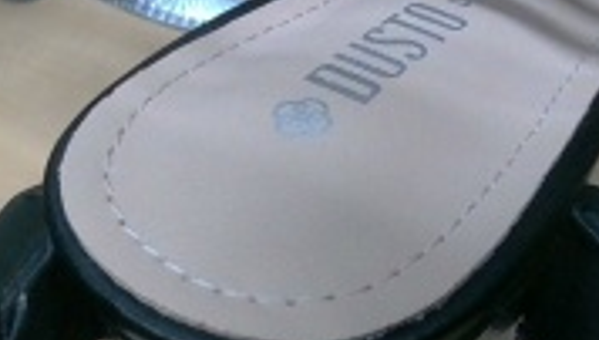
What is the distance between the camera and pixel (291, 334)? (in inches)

~2.7 inches

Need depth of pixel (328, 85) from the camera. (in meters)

~0.097 meters

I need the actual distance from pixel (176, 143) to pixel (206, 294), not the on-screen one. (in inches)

~0.9 inches

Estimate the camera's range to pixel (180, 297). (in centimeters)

~7.1 centimeters

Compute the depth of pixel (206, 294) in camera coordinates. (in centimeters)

~7.1 centimeters

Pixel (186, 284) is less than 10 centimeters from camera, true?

Yes

